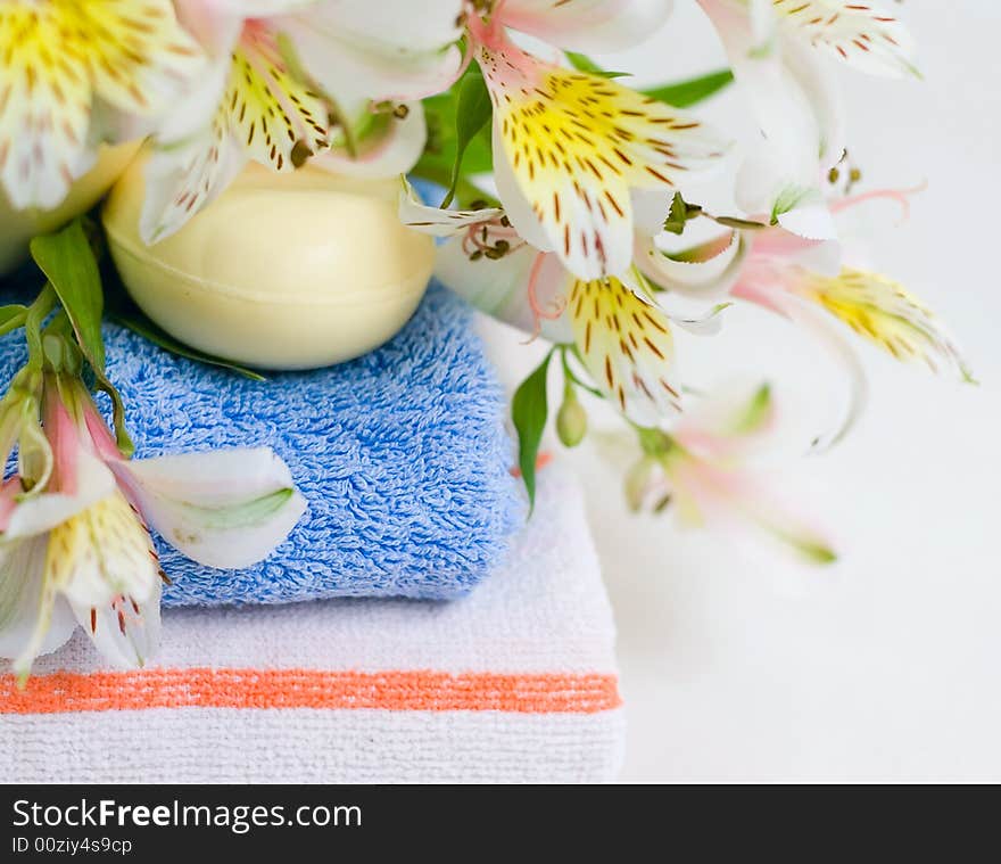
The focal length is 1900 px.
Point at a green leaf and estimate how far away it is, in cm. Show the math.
Location: (81, 305)
Edge pixels: (58, 232), (129, 455)
Span in pixels = sqrt((129 - 58)^2 + (455 - 232)^2) = 234 px
Actual span: about 5.5 cm
Depth = focal length * actual span / span in pixels = 1900 * 5.5 / 234 = 44.7 cm
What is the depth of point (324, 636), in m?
0.47
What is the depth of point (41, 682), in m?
0.45
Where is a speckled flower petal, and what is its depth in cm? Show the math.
Location: (582, 155)
Edge pixels: (478, 57), (630, 203)
Span in pixels = sqrt((630 - 478)^2 + (203 - 57)^2) = 211 px
Actual span: about 4.3 cm
Depth = focal length * actual span / span in pixels = 1900 * 4.3 / 211 = 38.7 cm
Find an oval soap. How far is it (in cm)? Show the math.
Location: (276, 266)
Edge pixels: (115, 260), (429, 273)
Span in pixels = sqrt((429 - 115)^2 + (273 - 260)^2) = 314 px
Actual span: about 7.5 cm
Depth = focal length * actual span / span in pixels = 1900 * 7.5 / 314 = 45.4 cm
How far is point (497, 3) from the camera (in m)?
0.40
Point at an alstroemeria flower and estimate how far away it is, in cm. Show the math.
Location: (812, 295)
Edge pixels: (646, 238), (965, 361)
Span in pixels = sqrt((965 - 646)^2 + (361 - 238)^2) = 342 px
Actual span: about 8.5 cm
Depth = focal length * actual span / span in pixels = 1900 * 8.5 / 342 = 47.2 cm
